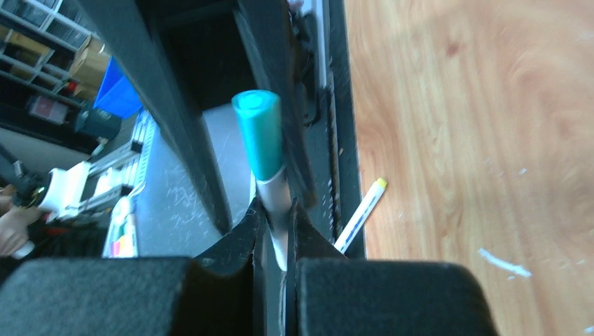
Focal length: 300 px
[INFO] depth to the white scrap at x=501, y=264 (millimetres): 223
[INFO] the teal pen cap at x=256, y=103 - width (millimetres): 12
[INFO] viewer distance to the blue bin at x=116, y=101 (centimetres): 76
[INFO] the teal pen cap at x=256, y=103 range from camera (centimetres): 9
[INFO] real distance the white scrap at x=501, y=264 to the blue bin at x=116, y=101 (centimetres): 85
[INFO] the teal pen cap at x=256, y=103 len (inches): 1
